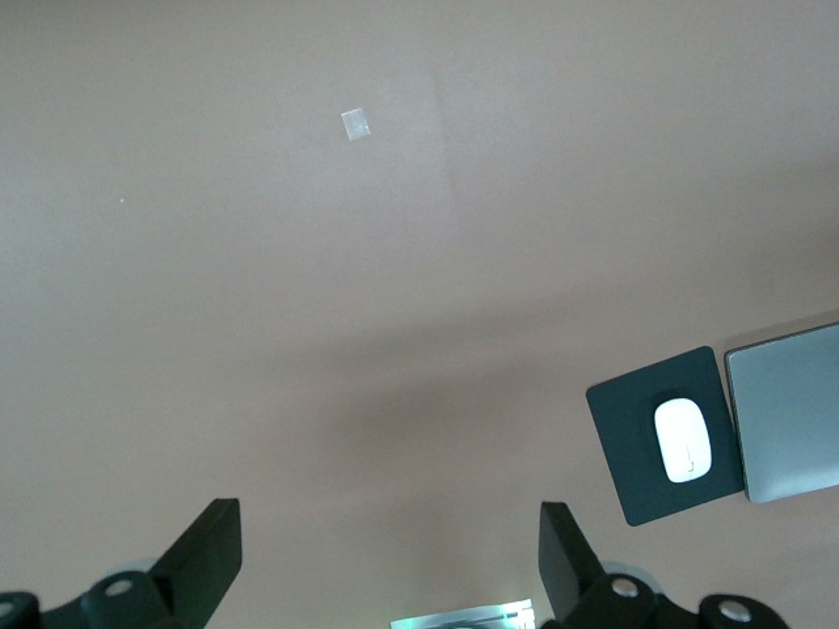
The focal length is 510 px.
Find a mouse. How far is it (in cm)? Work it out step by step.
Location: (679, 422)
Opposite edges: (660, 445), (707, 433)
Span in pixels = √((707 − 660)² + (445 − 433)²) = 49 px
True span ≈ 5.8 cm
Depth = focal length × true span / span in pixels = 510 × 5.8 / 49 = 60.4 cm
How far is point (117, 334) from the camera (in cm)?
60.7
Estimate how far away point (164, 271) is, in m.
0.592
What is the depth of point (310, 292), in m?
0.598
